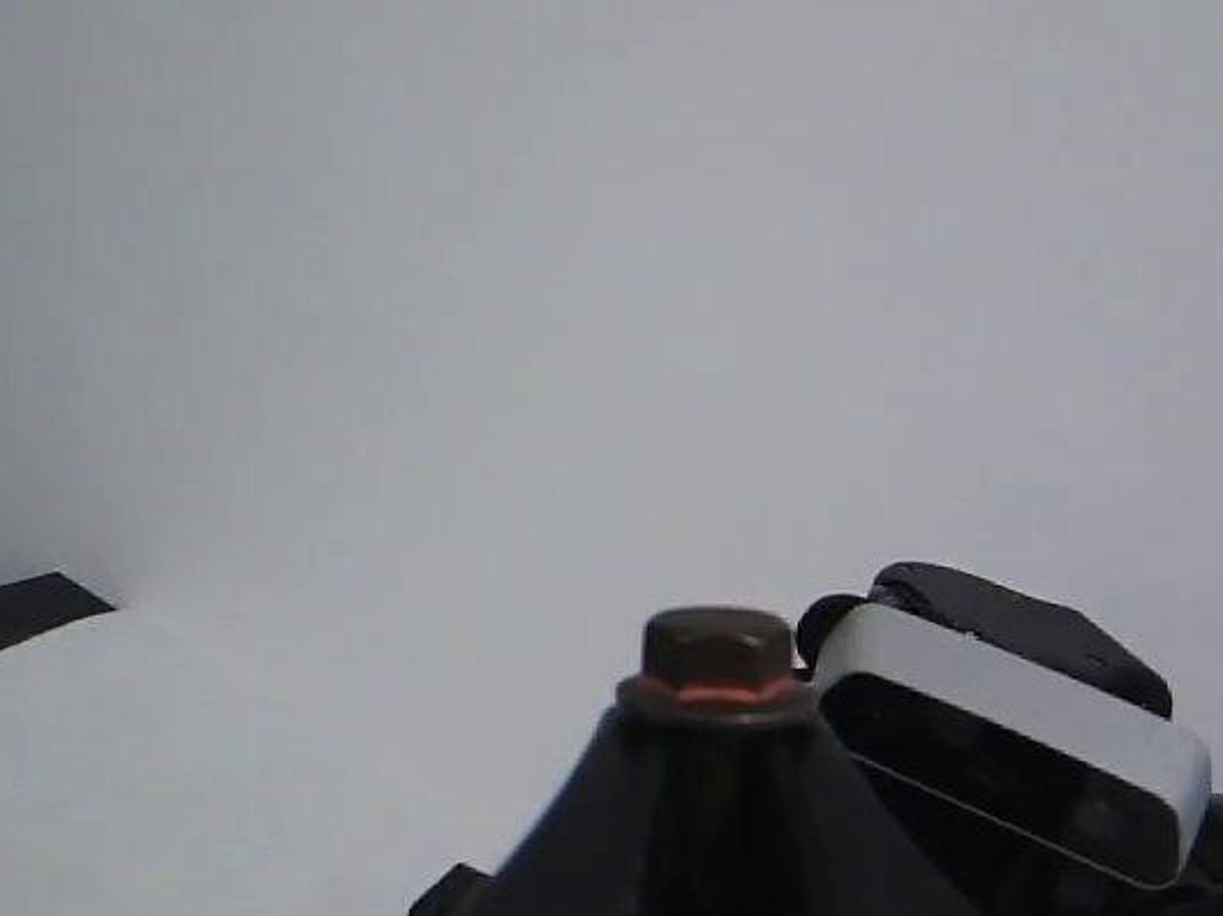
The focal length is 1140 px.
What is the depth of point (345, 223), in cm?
72.6
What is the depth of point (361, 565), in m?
0.761
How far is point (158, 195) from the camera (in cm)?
74.6
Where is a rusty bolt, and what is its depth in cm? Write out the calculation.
Location: (701, 653)
Endpoints: (643, 652), (791, 652)
Size in pixels = 791 - 643 = 148 px
Actual size ~ 1.4 cm
Depth = focal length * actual size / size in pixels = 1140 * 1.4 / 148 = 10.8 cm
